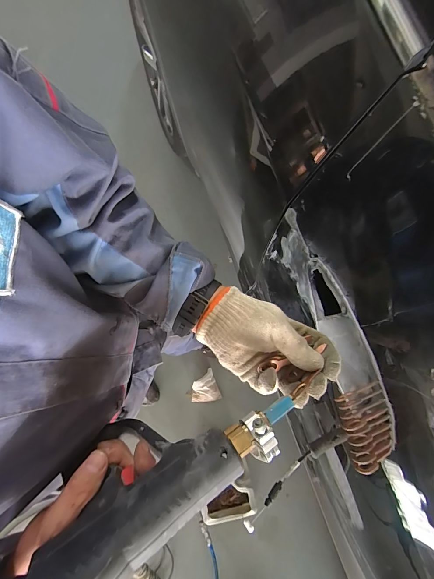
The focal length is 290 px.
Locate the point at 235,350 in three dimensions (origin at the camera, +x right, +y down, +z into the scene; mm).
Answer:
(20, 67, 319)

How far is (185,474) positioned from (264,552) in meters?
1.40

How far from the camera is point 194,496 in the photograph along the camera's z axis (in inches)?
8.63

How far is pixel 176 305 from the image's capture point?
0.31 meters

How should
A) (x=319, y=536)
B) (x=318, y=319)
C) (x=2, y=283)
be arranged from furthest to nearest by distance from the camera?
1. (x=319, y=536)
2. (x=318, y=319)
3. (x=2, y=283)

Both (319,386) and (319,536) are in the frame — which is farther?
(319,536)

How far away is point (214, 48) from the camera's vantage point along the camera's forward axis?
99.3 centimetres

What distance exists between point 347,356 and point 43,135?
0.39 metres

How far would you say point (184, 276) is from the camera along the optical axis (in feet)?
0.99

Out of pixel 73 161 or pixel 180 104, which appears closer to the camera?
pixel 73 161

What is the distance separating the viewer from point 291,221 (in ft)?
1.30

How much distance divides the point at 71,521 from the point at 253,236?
528mm

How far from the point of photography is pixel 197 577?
3.564ft

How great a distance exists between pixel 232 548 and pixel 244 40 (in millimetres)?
1971

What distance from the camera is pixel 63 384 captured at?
258mm

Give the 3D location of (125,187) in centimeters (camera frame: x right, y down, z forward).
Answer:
(-9.8, -10.9, 30.8)

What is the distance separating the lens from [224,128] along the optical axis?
1.21 meters

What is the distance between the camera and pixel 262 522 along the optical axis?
127.1 centimetres

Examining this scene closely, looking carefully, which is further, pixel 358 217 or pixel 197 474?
pixel 358 217

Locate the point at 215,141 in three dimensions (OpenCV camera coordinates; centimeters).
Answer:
(-0.5, -64.2, 125.4)

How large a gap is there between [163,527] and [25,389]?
143 mm

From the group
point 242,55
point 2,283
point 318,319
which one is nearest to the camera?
point 2,283

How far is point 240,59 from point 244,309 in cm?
106.7
